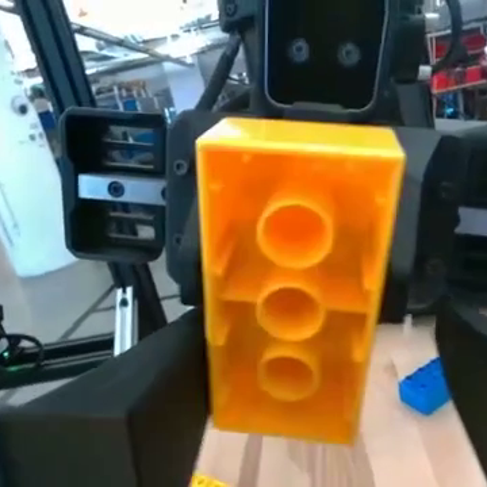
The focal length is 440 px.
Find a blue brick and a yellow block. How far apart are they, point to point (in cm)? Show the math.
Blue brick: at (424, 392), depth ≈ 37.4 cm
Yellow block: at (298, 177), depth ≈ 7.3 cm
Difference across the image ≈ 18.0 cm
Depth difference = 37.4 - 7.3 = 30.1 cm
Total distance = sqrt(difference across the image^2 + depth difference^2) = sqrt(18.0^2 + 30.1^2) = 35.1 cm
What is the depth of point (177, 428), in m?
0.07
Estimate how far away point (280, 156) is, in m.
0.07
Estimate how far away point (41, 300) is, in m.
3.41
